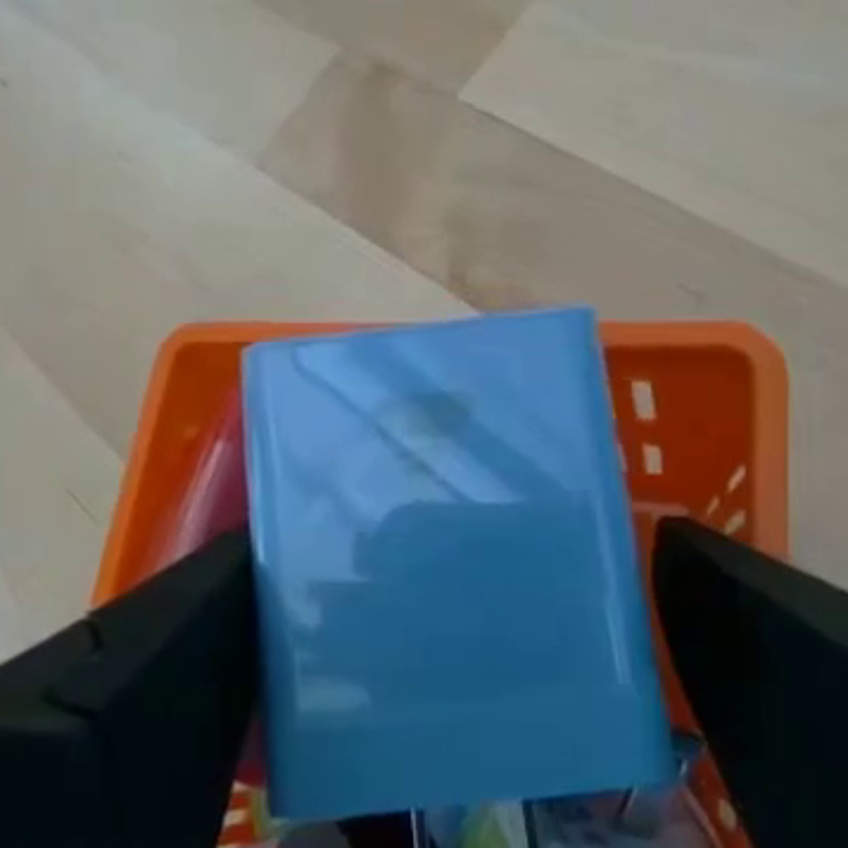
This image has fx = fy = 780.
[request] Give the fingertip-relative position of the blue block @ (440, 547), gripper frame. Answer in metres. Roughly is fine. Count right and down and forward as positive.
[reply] -0.01, -0.01, -0.02
